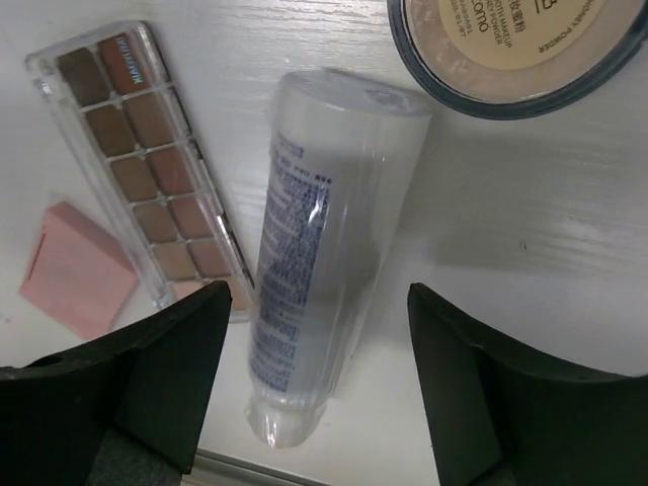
Relative to the camera, the point at column 136, row 437 sits at a depth of 3.2 inches.
The point at column 417, row 425 is at a depth of 8.2 inches.
In the real scene, the point at column 510, row 265 and the point at column 136, row 437 are separated by 5.2 inches, point to point.
Judging by eye, the point at column 99, row 307 is 8.5 inches from the camera.
The point at column 449, row 64 lies at roughly 4.0 inches from the camera.
